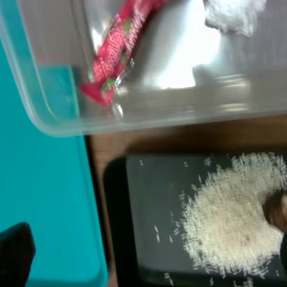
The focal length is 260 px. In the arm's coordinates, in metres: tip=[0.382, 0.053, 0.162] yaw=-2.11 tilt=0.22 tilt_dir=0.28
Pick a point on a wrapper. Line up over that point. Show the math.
Wrapper: pixel (119, 48)
Going straight down, the gripper lands at: (185, 132)
Error right in the image ≈ -0.048 m
Error up in the image ≈ 0.074 m
Image right, in the arm's axes = (cos(yaw), sin(yaw)) = (cos(-2.11), sin(-2.11)) = (-0.513, -0.858)
Image up, in the arm's axes = (-sin(yaw), cos(yaw)) = (0.858, -0.513)
Move = error right * image right + error up * image up = -0.048 * (-0.513, -0.858) + 0.074 * (0.858, -0.513) = (0.088, 0.003) m
Target = tip + move = (0.382, 0.053) + (0.088, 0.003) = (0.470, 0.056) m
Distance to move = sqrt(0.088^2 + 0.003^2) = 0.088 m
Already lined up (within 0.02 m)? 0.088 >= 0.02, so no
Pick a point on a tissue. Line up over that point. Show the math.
Tissue: pixel (230, 15)
Going straight down, the gripper lands at: (185, 132)
Error right in the image ≈ 0.032 m
Error up in the image ≈ 0.096 m
Image right, in the arm's axes = (cos(yaw), sin(yaw)) = (cos(-2.11), sin(-2.11)) = (-0.513, -0.858)
Image up, in the arm's axes = (-sin(yaw), cos(yaw)) = (0.858, -0.513)
Move = error right * image right + error up * image up = 0.032 * (-0.513, -0.858) + 0.096 * (0.858, -0.513) = (0.066, -0.077) m
Target = tip + move = (0.382, 0.053) + (0.066, -0.077) = (0.448, -0.024) m
Distance to move = sqrt(0.066^2 + (-0.077)^2) = 0.101 m
Already lined up (within 0.02 m)? 0.101 >= 0.02, so no
